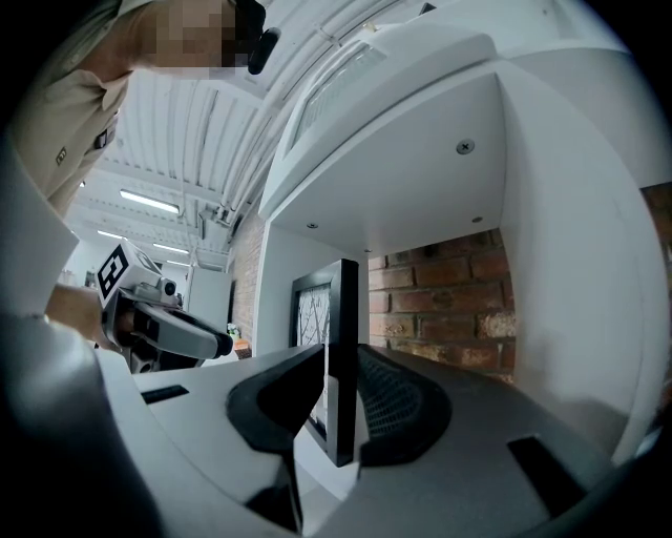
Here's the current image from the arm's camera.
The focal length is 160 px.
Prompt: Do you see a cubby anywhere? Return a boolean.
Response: true

